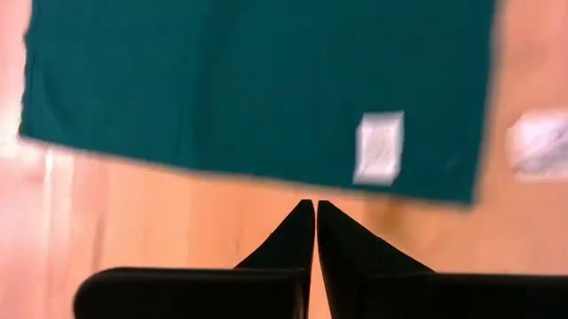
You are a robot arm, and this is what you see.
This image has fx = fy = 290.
What's the physical length of the label (millimeters)? A rough figure will do. Reply in plain English. Answer: About 48 mm.
Tell me if the label is wider than 42 mm. Answer: No.
